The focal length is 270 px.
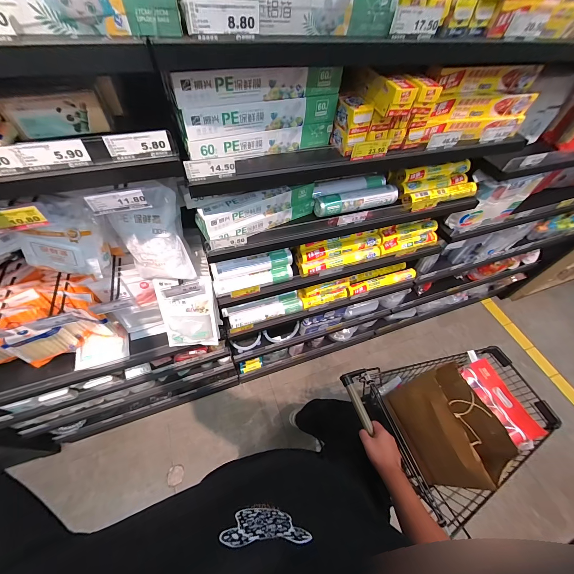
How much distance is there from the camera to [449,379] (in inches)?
31.65

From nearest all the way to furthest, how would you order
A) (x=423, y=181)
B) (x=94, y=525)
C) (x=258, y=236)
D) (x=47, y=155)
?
1. (x=47, y=155)
2. (x=258, y=236)
3. (x=423, y=181)
4. (x=94, y=525)

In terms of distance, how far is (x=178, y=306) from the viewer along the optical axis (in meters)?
0.812

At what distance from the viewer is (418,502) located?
559 mm

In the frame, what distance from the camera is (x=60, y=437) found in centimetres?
128.2

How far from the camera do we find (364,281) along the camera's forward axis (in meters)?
1.214

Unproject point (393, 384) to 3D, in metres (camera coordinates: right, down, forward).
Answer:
(0.428, 0.393, 1.071)

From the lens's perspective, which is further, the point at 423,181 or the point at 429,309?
the point at 429,309

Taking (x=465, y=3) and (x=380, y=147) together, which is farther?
(x=380, y=147)

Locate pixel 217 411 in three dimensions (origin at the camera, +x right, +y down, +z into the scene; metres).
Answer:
(-0.404, 0.730, 1.552)

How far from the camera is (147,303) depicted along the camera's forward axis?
864 millimetres

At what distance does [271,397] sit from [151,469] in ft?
2.279

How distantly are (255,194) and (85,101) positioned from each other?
0.346 meters

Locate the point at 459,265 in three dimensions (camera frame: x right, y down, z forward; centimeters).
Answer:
(90.7, -11.3, 139.8)

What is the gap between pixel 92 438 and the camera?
139.5 centimetres

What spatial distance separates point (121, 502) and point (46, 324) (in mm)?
1164

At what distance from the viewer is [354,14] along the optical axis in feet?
1.294

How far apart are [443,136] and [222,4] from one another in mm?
537

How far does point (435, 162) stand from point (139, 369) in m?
1.291

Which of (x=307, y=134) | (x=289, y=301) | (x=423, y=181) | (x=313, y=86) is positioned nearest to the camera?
(x=313, y=86)

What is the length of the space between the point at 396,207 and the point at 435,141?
21.6 centimetres

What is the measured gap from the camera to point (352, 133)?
0.552 meters

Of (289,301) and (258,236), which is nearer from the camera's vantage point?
(258,236)
